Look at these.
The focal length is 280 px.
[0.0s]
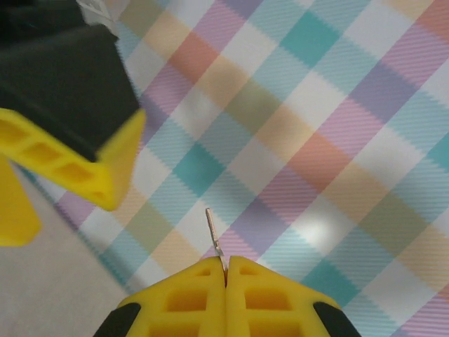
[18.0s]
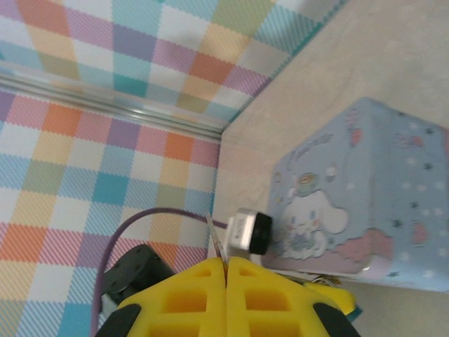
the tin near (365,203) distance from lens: 17.5 cm
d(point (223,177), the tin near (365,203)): 60.9 cm
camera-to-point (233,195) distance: 67.6 cm
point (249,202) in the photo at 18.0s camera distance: 57.8 cm
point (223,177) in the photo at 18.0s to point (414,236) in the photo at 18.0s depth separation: 60.6 cm
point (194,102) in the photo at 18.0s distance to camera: 79.0 cm
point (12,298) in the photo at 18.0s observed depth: 65.7 cm
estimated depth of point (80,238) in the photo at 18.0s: 73.7 cm
